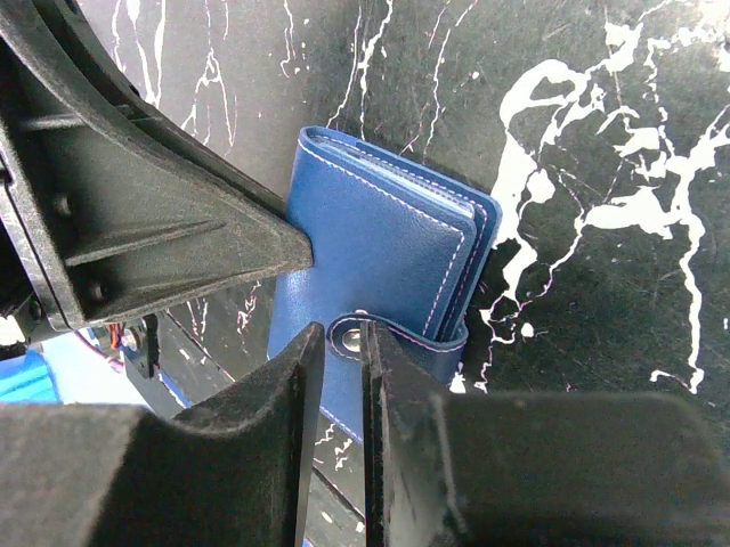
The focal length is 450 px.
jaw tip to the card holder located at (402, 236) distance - 3.8 cm
